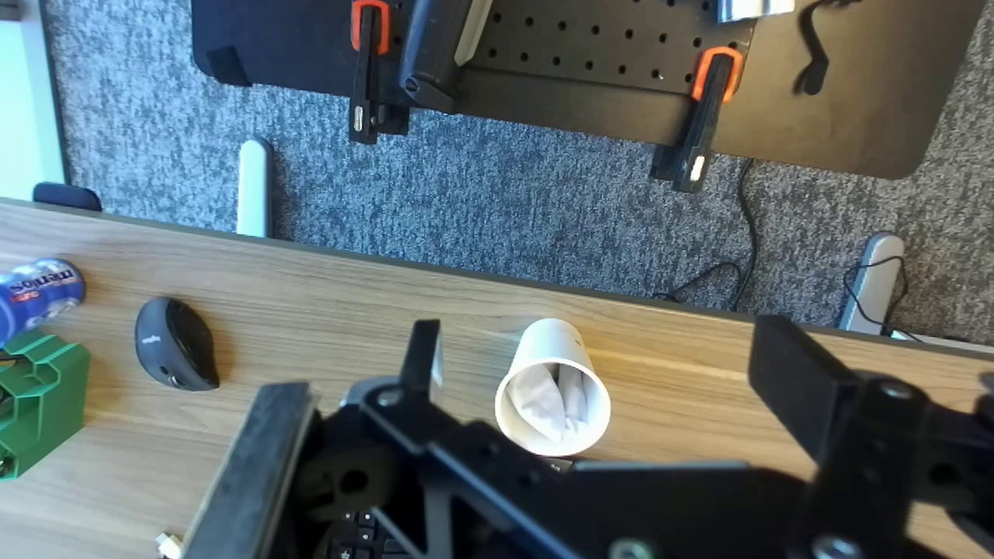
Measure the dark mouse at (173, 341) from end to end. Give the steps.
Real size ≈ 9.2 cm
Edges: (167, 298), (181, 389)
Size in the image = √((181 − 167)² + (389 − 298)²) = 92 px
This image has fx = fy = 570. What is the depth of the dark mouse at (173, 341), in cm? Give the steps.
Depth = focal length × real size / size in the image = 570 × 9.2 / 92 = 57.0 cm
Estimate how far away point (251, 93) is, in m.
1.233
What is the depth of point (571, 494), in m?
0.082
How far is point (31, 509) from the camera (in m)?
0.700
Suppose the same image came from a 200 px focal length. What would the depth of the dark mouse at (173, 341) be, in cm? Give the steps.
Depth = focal length × real size / size in the image = 200 × 9.2 / 92 = 20.0 cm
